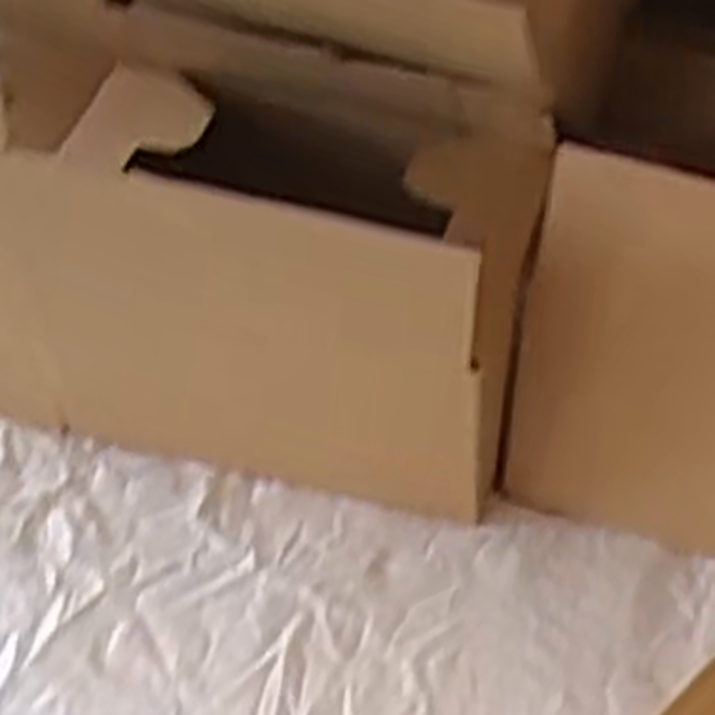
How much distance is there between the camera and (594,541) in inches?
29.62

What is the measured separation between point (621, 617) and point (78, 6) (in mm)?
412

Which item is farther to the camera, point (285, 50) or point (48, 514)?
point (48, 514)

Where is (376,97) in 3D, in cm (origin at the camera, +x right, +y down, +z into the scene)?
(1.0, -12.6, 70.8)

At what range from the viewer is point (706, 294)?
0.651 m

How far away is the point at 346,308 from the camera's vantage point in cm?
65.7

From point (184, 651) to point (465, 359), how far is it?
0.202m

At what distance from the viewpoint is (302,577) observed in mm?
738

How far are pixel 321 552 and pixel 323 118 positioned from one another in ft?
0.733

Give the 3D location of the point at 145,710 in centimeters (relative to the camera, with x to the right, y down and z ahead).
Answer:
(-9.8, 16.4, 67.7)

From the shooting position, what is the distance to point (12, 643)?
27.90 inches

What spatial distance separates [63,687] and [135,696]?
3.4 centimetres

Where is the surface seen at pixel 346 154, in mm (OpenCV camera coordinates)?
(-5, -107, 768)

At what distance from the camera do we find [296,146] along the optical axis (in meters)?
0.777

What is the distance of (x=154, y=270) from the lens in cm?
67.7

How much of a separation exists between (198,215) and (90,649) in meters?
0.221

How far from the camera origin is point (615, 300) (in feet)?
2.199

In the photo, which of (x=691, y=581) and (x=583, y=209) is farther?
(x=691, y=581)

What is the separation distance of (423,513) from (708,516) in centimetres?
15.1

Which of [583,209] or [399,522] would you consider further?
[399,522]

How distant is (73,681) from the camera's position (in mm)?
688
